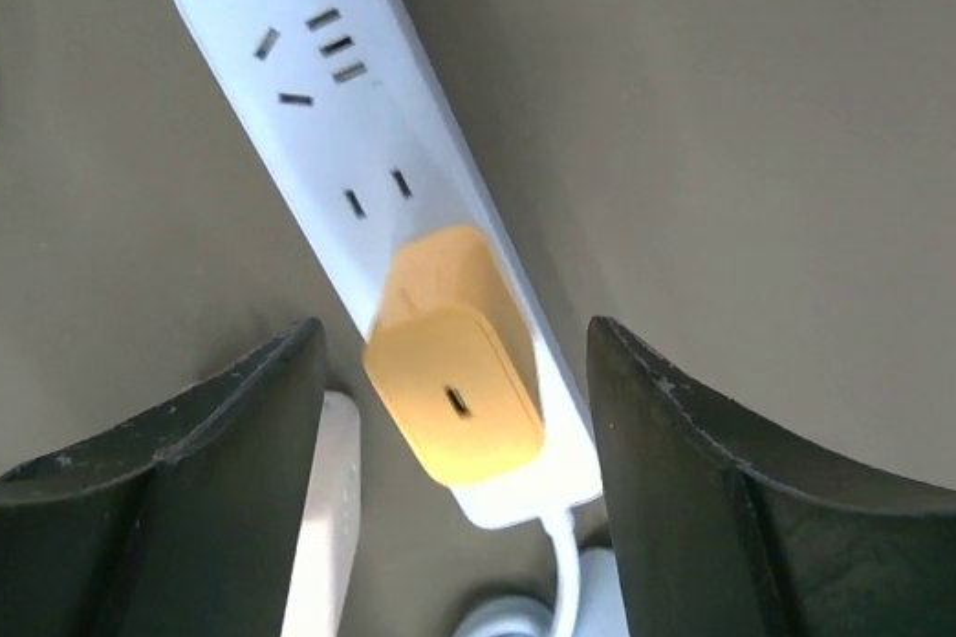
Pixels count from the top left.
When the white power strip is dragged toward the photo's centre, which side of it trails, right or left?
A) right
B) left
Answer: B
In a coordinate system for this image where y increases upward, would the yellow plug get a higher y value than the white power strip?
A) no
B) yes
Answer: A
Treating the picture as a map oriented with south at the top, which is further south: the white power strip or the yellow plug?
A) the yellow plug
B) the white power strip
Answer: B
For the longest reach from an image edge to the white power strip, should the arm enter from the right or left edge?
A) right
B) left
Answer: A
If only the left half of the picture were blacked out, would the white adapter be mostly blacked out too?
A) yes
B) no
Answer: A
